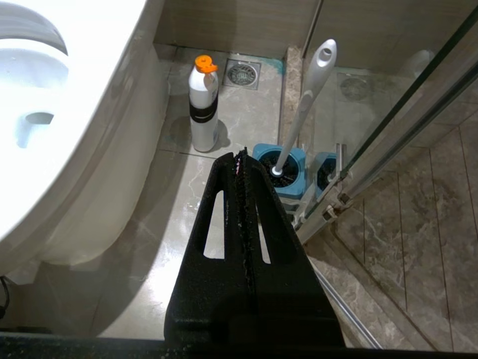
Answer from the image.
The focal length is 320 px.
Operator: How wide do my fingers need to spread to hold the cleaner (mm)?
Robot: ~58 mm
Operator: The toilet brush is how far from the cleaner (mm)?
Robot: ~277 mm
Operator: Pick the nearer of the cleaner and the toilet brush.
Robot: The toilet brush
